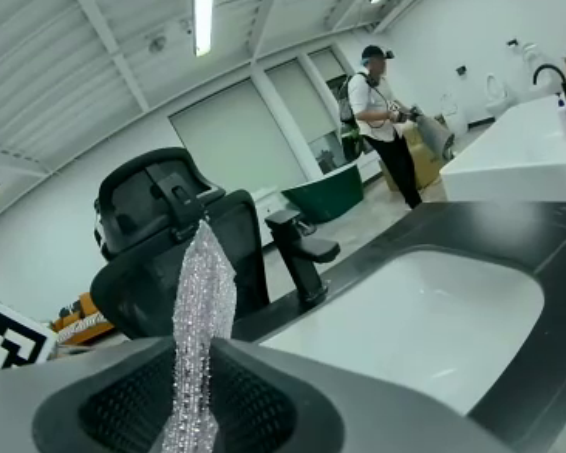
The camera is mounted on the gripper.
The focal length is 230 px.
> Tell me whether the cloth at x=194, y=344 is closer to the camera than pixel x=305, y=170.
yes
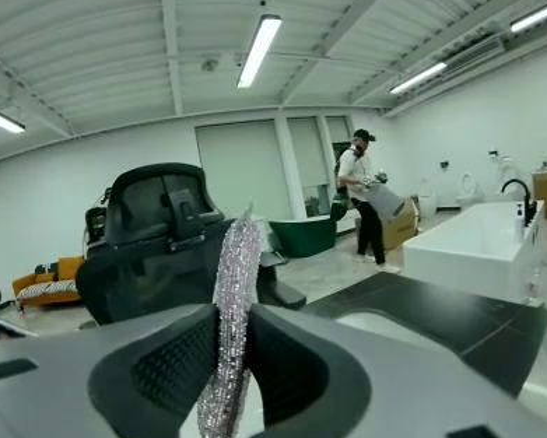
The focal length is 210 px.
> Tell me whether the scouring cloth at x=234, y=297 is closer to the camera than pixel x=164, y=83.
yes
